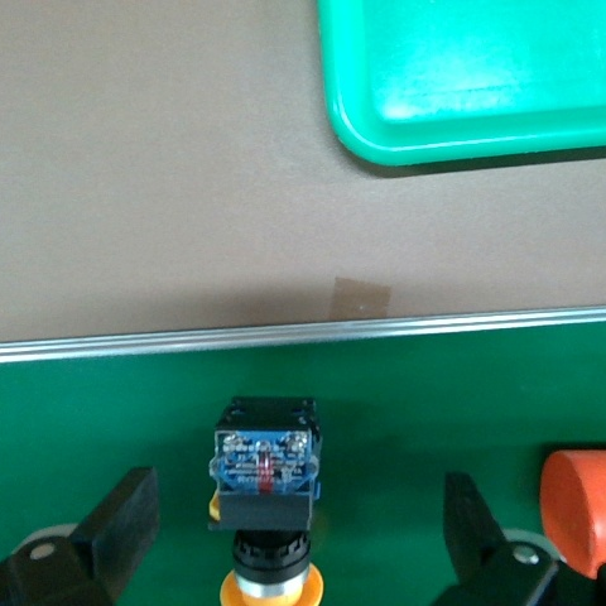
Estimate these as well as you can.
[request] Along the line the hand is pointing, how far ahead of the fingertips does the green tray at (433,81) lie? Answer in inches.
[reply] Looks like 4 inches.
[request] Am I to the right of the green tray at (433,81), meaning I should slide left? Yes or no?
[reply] no
